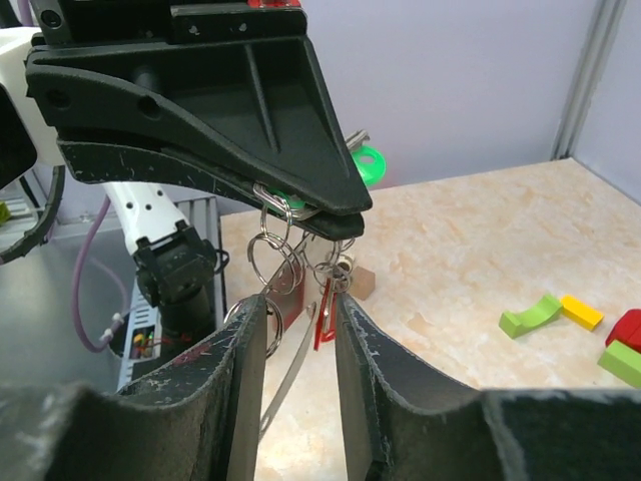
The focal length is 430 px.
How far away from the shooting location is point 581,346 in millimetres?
523

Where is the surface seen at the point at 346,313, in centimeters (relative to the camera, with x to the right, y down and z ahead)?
(0.7, 2.0, 12.0)

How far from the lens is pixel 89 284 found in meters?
0.65

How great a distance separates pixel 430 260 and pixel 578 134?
0.49 meters

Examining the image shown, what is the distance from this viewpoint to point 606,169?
83.2 centimetres

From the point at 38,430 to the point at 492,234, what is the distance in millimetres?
730

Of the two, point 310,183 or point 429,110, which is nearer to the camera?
point 310,183

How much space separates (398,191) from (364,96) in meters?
0.18

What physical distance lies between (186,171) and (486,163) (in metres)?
0.86

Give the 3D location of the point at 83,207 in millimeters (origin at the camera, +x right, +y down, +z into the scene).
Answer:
(-428, -59, 771)

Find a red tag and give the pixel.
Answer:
(326, 316)

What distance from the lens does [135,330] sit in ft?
1.88

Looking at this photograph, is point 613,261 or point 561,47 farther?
point 561,47

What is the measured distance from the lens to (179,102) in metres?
0.16

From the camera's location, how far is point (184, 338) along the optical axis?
21.56 inches

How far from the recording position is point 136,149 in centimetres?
16.2

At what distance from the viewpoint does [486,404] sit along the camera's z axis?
0.109ft

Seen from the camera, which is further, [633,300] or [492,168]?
[492,168]
